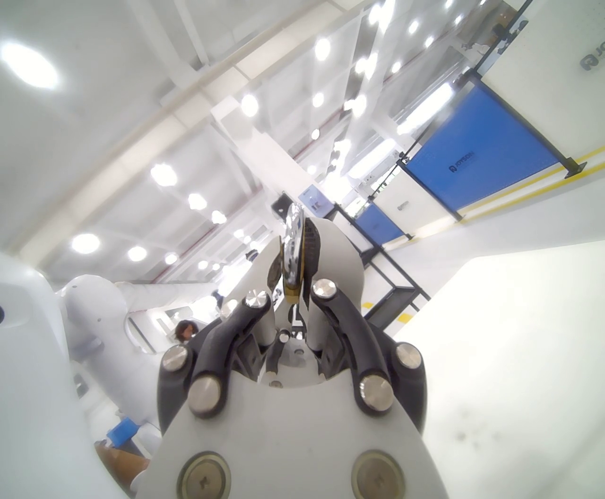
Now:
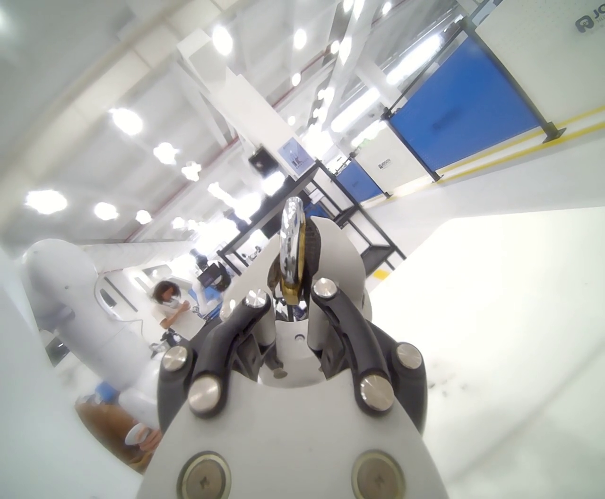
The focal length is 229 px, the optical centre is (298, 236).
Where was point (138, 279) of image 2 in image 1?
[160, 321]
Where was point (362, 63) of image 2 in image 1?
[376, 116]
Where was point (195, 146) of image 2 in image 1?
[223, 195]
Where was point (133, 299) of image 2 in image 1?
[153, 342]
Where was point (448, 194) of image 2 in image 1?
[471, 233]
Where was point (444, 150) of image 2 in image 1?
[463, 190]
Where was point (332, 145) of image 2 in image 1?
[351, 190]
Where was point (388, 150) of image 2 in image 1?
[406, 192]
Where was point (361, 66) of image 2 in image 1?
[376, 119]
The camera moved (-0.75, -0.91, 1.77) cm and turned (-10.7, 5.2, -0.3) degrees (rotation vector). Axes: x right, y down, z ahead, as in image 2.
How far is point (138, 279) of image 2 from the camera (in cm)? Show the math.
Same point in image 1: (160, 321)
Lens distortion: small
Without the rotation = (160, 321) rotated by (10.7, -5.2, 0.3) degrees = (138, 278)
Parallax in y = 278 - 279 = -1 px, too small to triangulate
Depth by eye ≈ 538.0 cm
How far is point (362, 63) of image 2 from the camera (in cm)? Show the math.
Same point in image 1: (376, 116)
Lens distortion: small
Without the rotation = (376, 116) rotated by (10.7, -5.2, 0.3) degrees = (362, 60)
Parallax in y = 60 - 63 = -3 px, too small to triangulate
Depth by eye ≈ 439.2 cm
